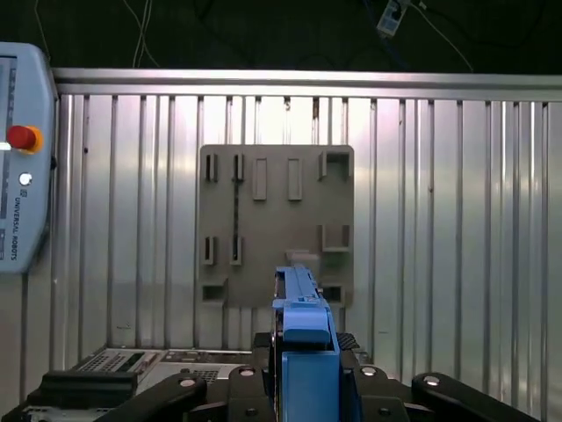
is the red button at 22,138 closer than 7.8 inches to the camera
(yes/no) no
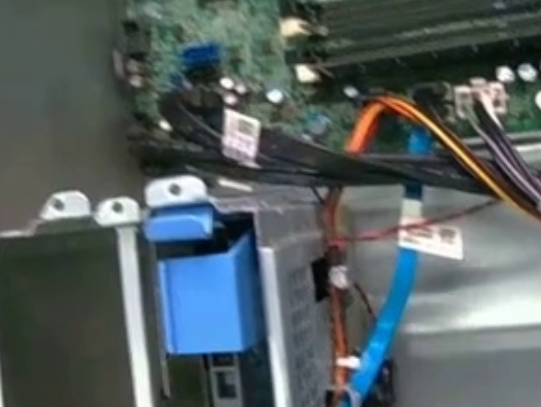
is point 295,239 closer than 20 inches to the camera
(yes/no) yes
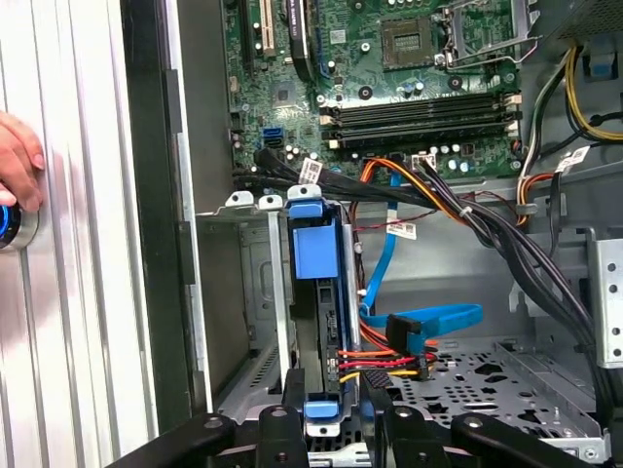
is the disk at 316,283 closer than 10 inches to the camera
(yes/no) yes
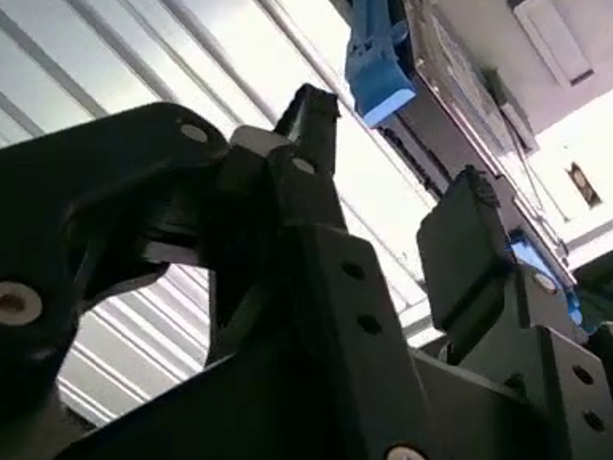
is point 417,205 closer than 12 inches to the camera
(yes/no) no
